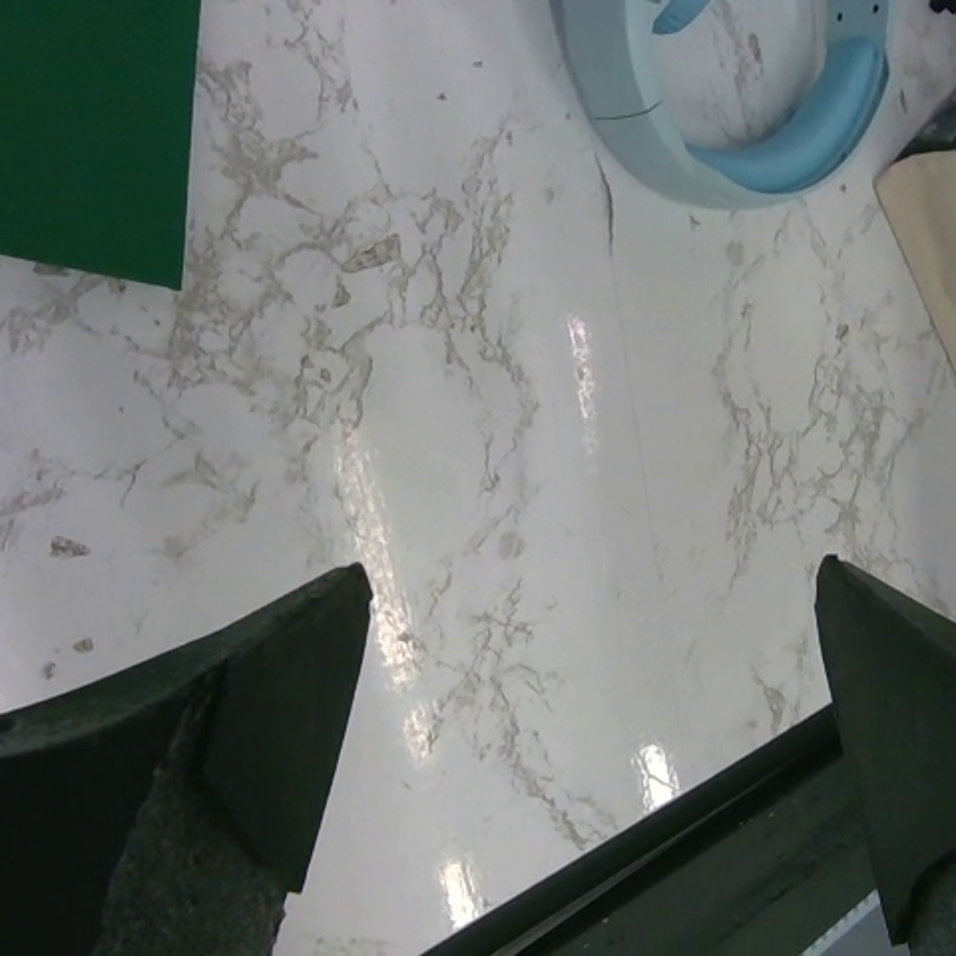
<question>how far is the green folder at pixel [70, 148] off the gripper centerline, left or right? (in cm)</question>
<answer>Looks like 15.8 cm left.</answer>
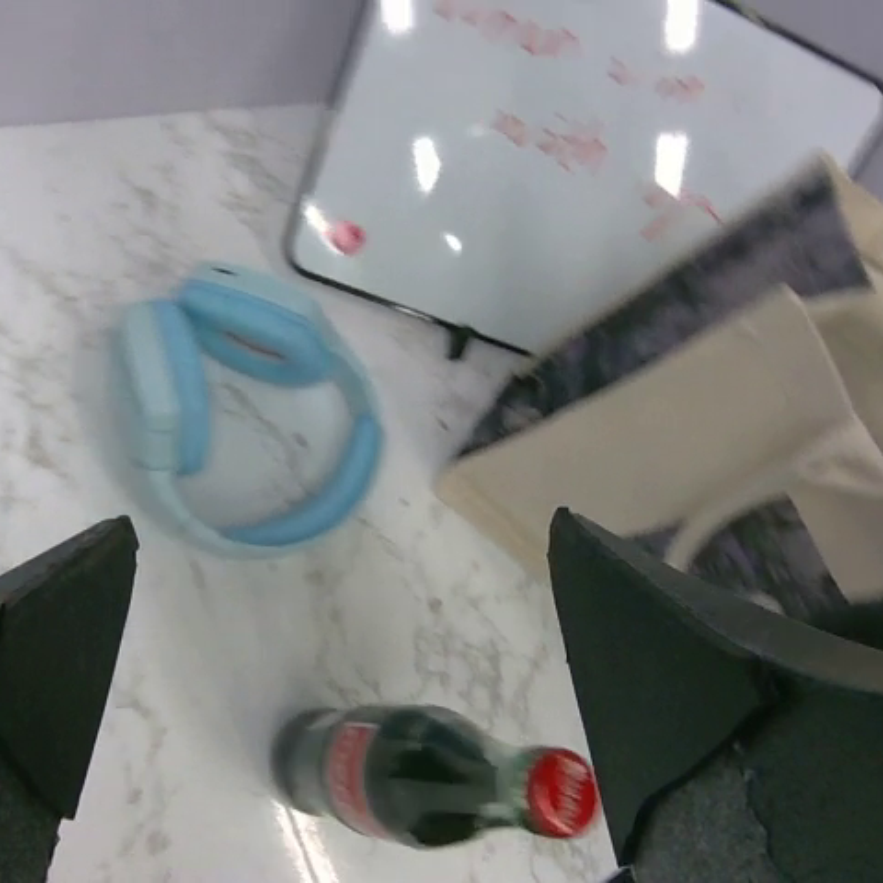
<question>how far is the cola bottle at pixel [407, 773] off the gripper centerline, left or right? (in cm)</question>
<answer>Looks like 2.7 cm right.</answer>
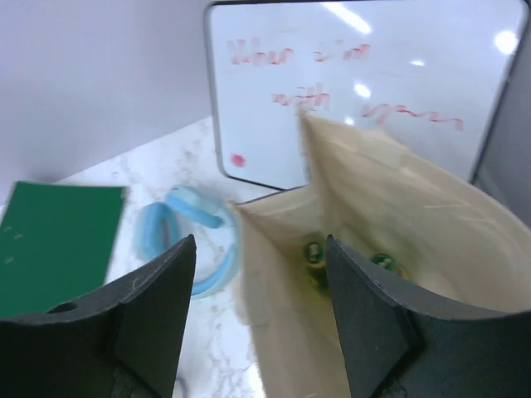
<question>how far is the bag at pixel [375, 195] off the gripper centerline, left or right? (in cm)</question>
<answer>Looks like 12.1 cm right.</answer>
